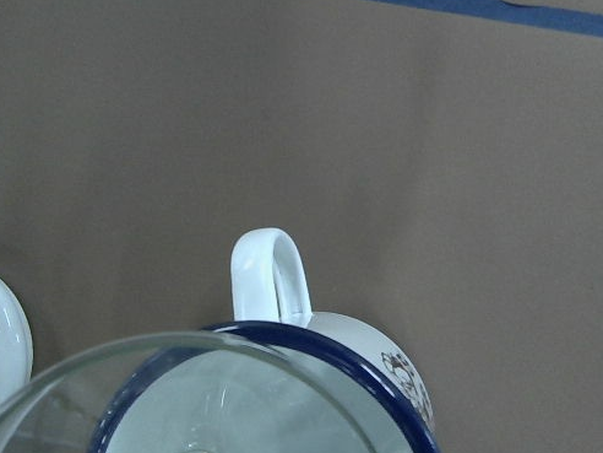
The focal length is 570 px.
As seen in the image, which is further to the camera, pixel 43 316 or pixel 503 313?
pixel 43 316

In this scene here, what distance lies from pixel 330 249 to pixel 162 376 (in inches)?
4.43

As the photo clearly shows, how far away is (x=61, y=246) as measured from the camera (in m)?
0.280

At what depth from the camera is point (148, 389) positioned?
164mm

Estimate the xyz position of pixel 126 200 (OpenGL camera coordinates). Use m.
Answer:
(-0.083, 0.012, -0.275)

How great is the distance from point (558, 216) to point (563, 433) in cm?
9.2

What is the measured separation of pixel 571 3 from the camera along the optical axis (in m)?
0.244

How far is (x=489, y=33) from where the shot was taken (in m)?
0.250

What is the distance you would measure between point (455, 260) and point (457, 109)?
67 millimetres

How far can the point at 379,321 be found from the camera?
25.2 cm

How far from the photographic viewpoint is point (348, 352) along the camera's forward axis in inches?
6.66

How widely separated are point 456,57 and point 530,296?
0.110 meters

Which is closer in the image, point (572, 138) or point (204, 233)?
point (572, 138)

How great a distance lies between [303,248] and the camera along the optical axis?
0.259 m

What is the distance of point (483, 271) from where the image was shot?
0.245 m

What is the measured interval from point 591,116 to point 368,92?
0.096 meters

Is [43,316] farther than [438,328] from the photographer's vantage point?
Yes

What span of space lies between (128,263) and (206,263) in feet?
0.127

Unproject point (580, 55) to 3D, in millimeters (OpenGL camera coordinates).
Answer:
(120, 74, -243)

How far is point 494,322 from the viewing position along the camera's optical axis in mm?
243

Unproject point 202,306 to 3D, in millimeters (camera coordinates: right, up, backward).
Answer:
(-46, -37, -266)
